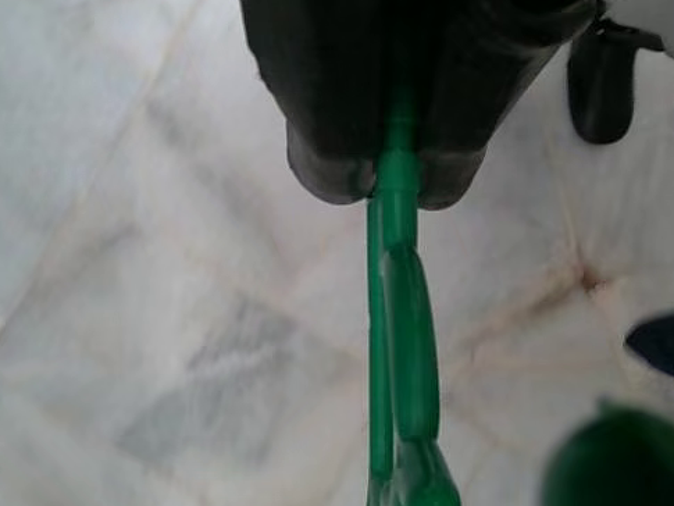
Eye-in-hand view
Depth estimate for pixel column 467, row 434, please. I'd estimate 661 mm.
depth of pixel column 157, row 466 Close to 692 mm.
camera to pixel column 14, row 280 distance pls The camera is 663 mm from pixel column 14, row 280.
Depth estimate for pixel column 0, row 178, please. Close to 643 mm.
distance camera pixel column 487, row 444 Pixel column 487, row 444 sits about 661 mm away.
